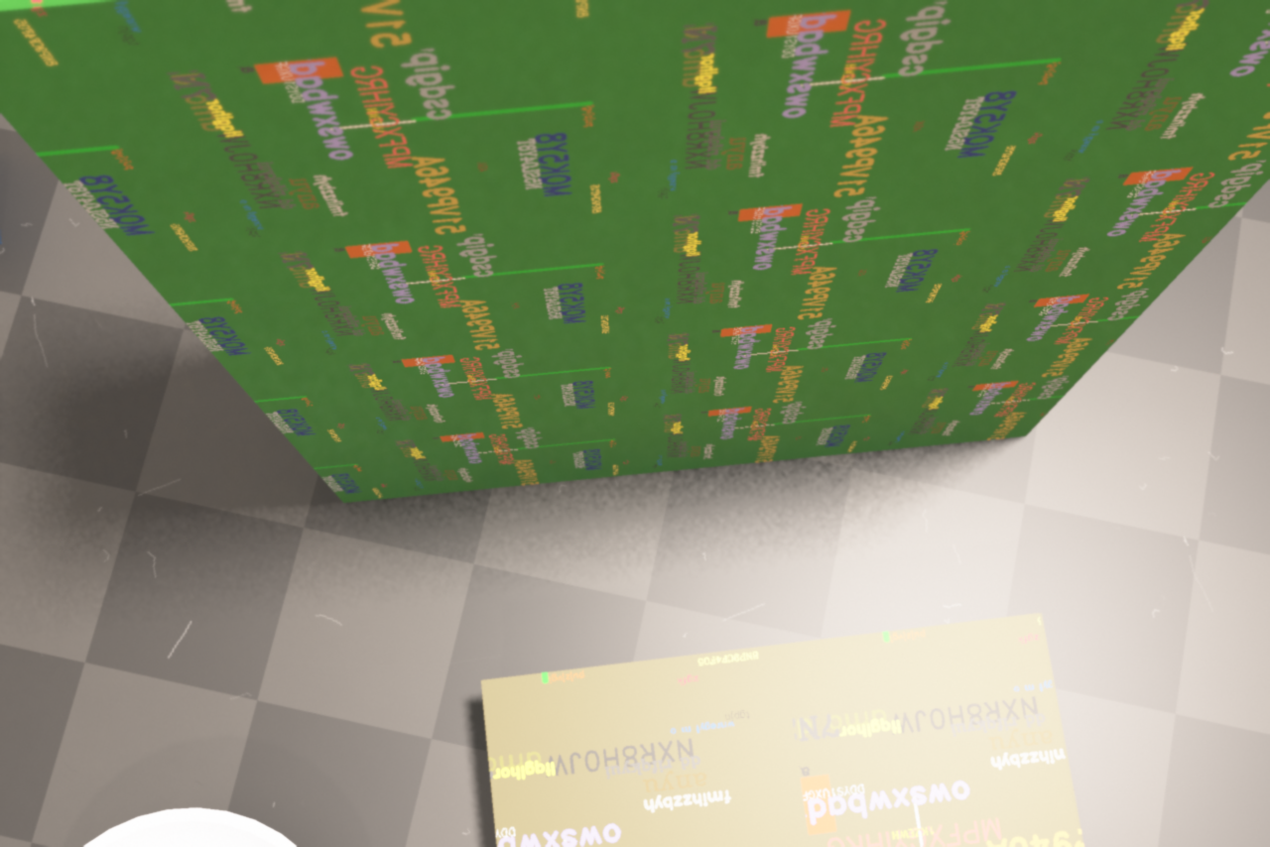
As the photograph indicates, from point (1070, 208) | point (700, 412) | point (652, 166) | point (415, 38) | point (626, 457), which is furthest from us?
point (626, 457)

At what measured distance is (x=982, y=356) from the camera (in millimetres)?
378

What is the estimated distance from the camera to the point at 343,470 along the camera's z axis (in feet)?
1.39

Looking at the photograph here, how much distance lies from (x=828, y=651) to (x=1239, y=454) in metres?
0.14

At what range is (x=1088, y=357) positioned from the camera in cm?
38.8

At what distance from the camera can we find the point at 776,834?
413 millimetres

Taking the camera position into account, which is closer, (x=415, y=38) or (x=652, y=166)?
(x=415, y=38)

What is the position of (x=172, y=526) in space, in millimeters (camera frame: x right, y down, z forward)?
(-130, 29, 461)

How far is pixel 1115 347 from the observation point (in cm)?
47.3

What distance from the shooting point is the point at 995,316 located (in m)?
0.35

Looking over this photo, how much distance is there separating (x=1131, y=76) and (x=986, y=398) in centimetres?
18.5

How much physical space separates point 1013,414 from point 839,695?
8.8cm

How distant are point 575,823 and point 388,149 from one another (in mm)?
227

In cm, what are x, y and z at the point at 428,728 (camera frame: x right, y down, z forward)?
(-5.6, 8.3, 44.7)

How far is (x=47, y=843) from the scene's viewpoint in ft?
1.44

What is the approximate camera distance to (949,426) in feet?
1.46

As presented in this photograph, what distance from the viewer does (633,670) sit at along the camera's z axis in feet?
1.39

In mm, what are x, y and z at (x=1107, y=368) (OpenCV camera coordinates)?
(135, -16, 471)

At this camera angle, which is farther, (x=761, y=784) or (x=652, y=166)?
(x=761, y=784)

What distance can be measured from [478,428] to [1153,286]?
0.16 m

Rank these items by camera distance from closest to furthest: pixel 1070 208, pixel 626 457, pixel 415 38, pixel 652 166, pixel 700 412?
pixel 415 38 → pixel 652 166 → pixel 1070 208 → pixel 700 412 → pixel 626 457

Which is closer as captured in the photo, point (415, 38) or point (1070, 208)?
point (415, 38)

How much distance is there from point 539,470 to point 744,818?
0.11 metres
